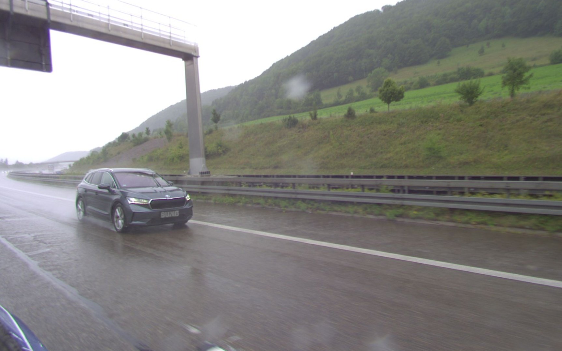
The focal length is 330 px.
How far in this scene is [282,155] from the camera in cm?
4895

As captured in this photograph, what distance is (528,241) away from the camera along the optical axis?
25.2 feet

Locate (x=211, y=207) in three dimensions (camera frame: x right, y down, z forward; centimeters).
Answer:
(-340, 151, 1592)

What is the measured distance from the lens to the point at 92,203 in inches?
373

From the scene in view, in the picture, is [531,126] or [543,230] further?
[531,126]

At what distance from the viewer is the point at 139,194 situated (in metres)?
10.1

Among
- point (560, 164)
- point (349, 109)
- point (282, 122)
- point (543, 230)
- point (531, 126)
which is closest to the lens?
point (543, 230)

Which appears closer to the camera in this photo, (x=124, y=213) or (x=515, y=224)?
(x=515, y=224)

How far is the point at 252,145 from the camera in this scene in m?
59.5

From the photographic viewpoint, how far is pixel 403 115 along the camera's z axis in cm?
4386

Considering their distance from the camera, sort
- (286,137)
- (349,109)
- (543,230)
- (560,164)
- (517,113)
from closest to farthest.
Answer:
(543,230)
(560,164)
(517,113)
(349,109)
(286,137)

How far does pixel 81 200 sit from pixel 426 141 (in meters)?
30.0

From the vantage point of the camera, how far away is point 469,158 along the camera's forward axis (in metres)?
29.4

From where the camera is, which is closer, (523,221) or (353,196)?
(523,221)

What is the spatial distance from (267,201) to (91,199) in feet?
20.6

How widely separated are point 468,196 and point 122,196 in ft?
33.8

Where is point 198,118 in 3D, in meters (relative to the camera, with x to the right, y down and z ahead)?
(-4.55, -3.08, 17.84)

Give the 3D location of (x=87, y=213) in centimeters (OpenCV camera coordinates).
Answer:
(-569, 107, 952)

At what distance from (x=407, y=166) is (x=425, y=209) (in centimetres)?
2397

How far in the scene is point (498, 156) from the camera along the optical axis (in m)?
28.6

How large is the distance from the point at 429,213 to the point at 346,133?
35.7 m

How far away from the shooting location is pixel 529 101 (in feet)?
117

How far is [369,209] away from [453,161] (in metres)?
23.4
